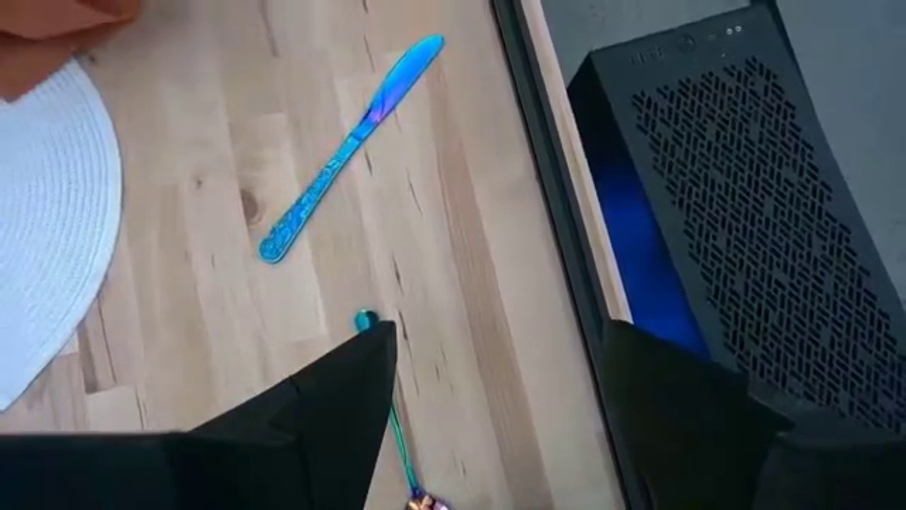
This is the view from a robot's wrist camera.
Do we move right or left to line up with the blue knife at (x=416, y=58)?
Left
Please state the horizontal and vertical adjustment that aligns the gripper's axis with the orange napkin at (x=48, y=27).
Left: 314 millimeters; up: 97 millimeters
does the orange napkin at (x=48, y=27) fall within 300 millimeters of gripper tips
No
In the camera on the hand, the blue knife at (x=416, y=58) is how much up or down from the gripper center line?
Up: 77 millimeters
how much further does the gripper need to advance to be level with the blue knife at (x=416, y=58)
307 millimeters
